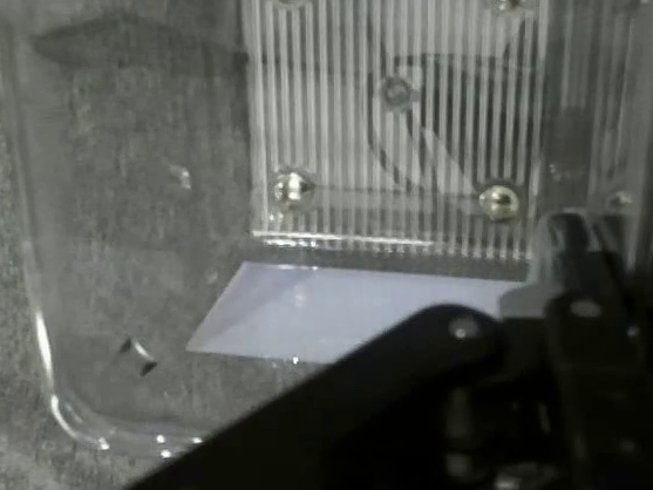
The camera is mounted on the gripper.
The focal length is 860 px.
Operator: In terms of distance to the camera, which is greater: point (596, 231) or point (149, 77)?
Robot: Point (149, 77).
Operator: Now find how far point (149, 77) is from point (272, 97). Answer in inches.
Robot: 1.3 inches.
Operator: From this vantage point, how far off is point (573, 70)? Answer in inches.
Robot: 7.9 inches.
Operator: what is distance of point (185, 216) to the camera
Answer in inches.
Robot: 9.5 inches.
